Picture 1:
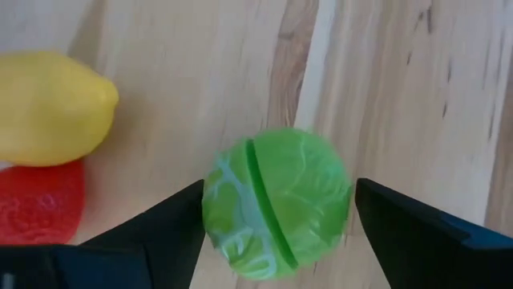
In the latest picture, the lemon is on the left.
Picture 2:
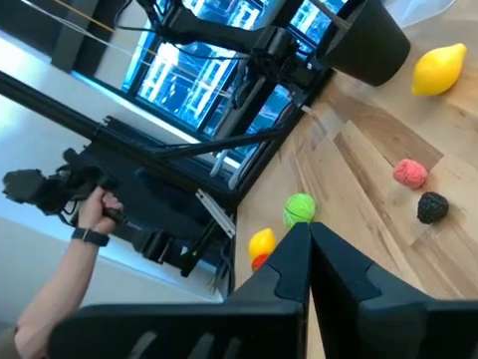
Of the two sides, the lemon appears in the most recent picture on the right.
